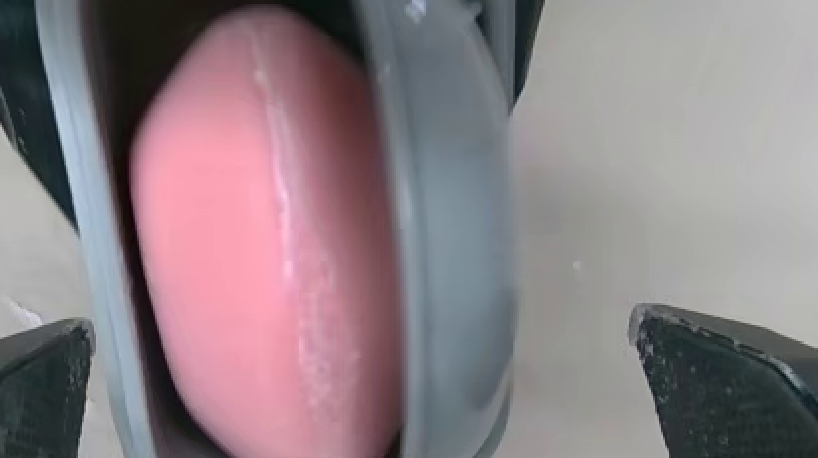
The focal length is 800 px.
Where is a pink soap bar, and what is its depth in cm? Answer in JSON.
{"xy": [256, 161], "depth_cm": 6.9}
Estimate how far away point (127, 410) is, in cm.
9.1
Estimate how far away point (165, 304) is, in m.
0.083
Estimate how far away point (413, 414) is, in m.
0.077
